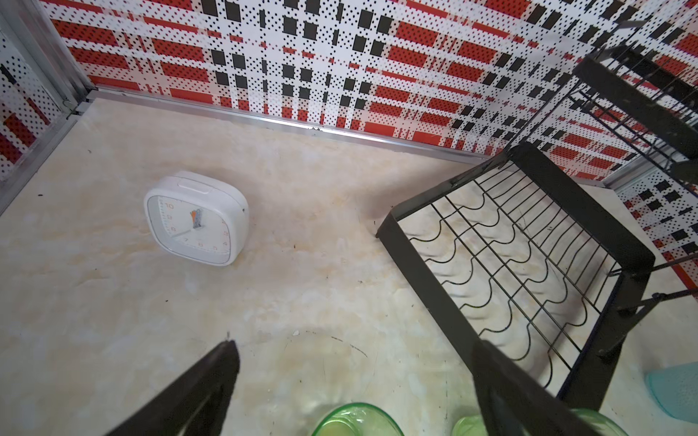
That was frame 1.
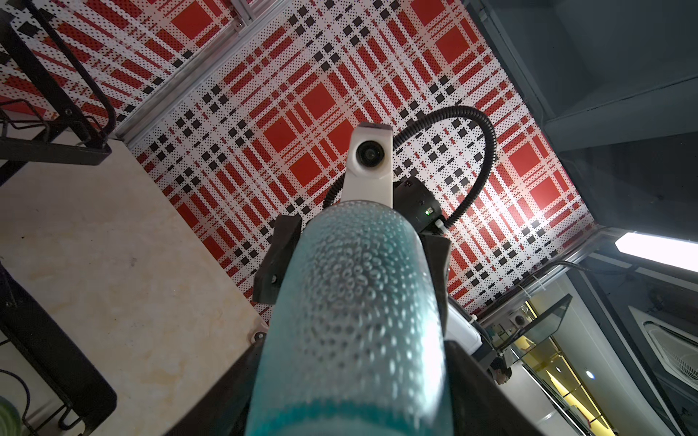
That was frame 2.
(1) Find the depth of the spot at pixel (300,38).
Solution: From the viewpoint of this photo, the spot at pixel (300,38) is 0.663 meters away.
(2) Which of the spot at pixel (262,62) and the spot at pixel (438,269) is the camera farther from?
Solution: Of the spot at pixel (262,62) and the spot at pixel (438,269), the more remote from the camera is the spot at pixel (262,62).
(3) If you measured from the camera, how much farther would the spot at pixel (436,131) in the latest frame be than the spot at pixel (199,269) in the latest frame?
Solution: Relative to the spot at pixel (199,269) in the latest frame, the spot at pixel (436,131) in the latest frame is further back by 0.097 meters.
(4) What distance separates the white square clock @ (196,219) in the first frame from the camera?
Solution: The camera depth at the white square clock @ (196,219) in the first frame is 0.251 meters.
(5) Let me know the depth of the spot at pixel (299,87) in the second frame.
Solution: From the lens, the spot at pixel (299,87) in the second frame is about 0.678 meters away.
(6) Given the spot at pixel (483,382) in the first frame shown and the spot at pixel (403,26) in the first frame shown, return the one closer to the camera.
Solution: Of the spot at pixel (483,382) in the first frame shown and the spot at pixel (403,26) in the first frame shown, the lower depth value goes to the spot at pixel (483,382) in the first frame shown.
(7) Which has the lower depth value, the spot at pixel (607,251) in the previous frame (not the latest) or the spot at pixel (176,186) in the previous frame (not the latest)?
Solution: Comparing the spot at pixel (607,251) in the previous frame (not the latest) and the spot at pixel (176,186) in the previous frame (not the latest), the smaller distance from the camera belongs to the spot at pixel (176,186) in the previous frame (not the latest).
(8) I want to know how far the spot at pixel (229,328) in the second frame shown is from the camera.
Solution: Seen from the camera, the spot at pixel (229,328) in the second frame shown lies at a depth of 0.564 meters.
